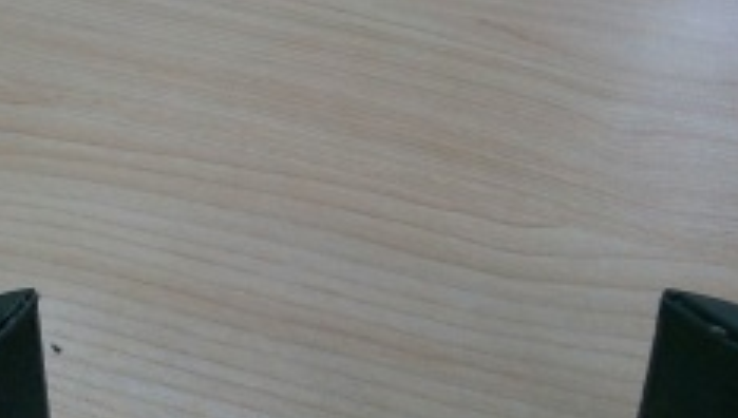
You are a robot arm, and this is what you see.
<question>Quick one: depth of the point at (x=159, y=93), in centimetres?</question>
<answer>21.7 centimetres</answer>
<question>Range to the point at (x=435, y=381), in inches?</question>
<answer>6.1 inches</answer>
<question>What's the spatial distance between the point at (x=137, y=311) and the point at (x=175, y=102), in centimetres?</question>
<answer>8.1 centimetres</answer>
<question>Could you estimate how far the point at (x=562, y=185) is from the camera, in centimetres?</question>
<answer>20.4 centimetres</answer>
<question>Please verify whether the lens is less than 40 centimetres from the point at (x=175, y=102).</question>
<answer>yes</answer>
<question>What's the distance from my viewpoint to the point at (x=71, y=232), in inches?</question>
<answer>6.8 inches</answer>
